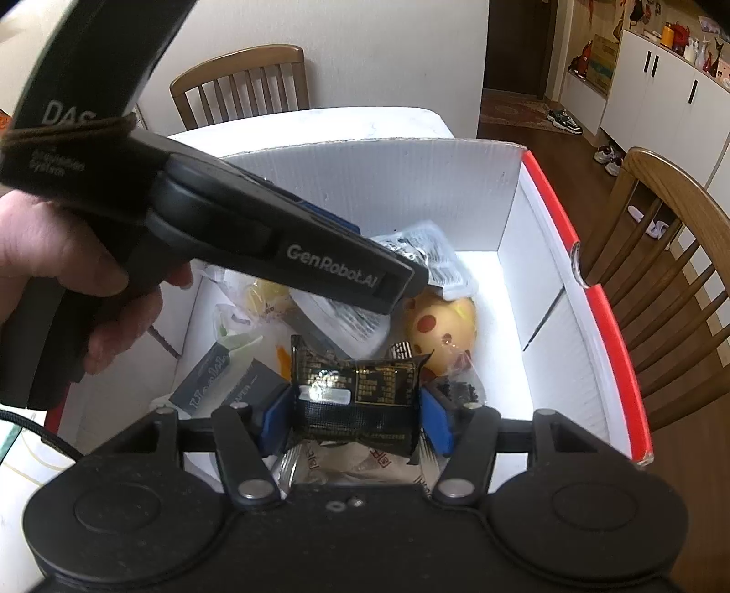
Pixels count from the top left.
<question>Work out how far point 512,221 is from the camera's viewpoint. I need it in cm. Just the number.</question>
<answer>24.1</answer>
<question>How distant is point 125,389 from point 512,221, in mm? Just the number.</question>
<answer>304</answer>
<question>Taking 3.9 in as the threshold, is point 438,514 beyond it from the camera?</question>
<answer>no</answer>
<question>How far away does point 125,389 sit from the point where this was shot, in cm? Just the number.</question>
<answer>17.9</answer>
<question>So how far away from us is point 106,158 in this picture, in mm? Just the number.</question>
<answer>67</answer>
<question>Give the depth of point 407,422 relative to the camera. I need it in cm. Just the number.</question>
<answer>13.4</answer>
